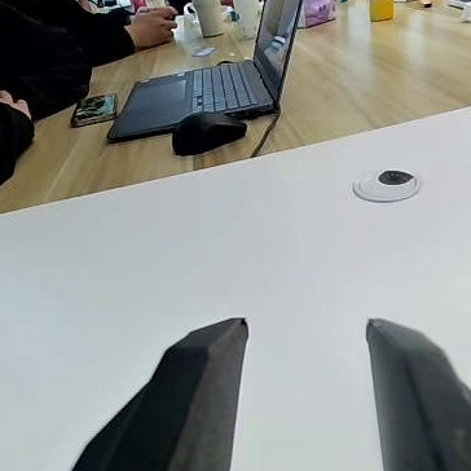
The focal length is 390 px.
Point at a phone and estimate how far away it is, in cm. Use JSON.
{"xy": [93, 109], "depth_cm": 65.0}
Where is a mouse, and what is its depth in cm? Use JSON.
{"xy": [210, 132], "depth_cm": 46.4}
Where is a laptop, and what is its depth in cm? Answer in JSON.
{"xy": [212, 83], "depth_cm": 64.2}
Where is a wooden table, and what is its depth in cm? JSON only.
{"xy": [453, 56], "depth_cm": 58.9}
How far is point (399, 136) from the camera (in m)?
0.395
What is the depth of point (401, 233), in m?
0.281
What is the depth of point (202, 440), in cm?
6.6
